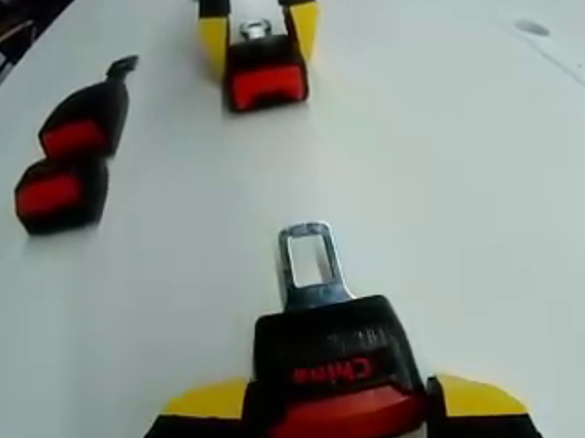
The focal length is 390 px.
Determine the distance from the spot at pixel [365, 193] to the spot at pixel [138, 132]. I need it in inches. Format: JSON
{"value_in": 6.1}
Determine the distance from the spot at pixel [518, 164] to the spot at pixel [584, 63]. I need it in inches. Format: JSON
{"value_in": 8.2}
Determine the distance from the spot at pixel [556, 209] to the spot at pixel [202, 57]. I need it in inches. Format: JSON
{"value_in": 11.3}
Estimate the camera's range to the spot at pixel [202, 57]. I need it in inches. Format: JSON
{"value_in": 12.0}
